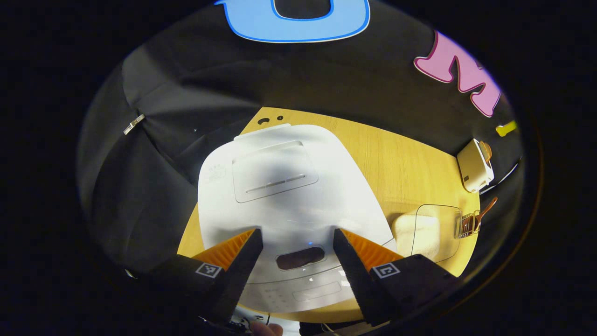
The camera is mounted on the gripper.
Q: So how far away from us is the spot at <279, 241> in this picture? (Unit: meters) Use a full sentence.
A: Along the camera's viewing axis, the spot at <279, 241> is 0.157 m out.
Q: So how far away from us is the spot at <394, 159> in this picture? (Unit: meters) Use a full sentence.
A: Along the camera's viewing axis, the spot at <394, 159> is 0.432 m out.
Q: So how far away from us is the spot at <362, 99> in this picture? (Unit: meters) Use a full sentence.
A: Along the camera's viewing axis, the spot at <362, 99> is 0.336 m out.
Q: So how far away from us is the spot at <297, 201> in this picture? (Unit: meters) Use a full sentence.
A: Along the camera's viewing axis, the spot at <297, 201> is 0.186 m out.
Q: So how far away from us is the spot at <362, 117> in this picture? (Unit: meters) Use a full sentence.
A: Along the camera's viewing axis, the spot at <362, 117> is 0.421 m out.
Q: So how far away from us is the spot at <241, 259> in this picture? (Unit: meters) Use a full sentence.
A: Along the camera's viewing axis, the spot at <241, 259> is 0.098 m out.
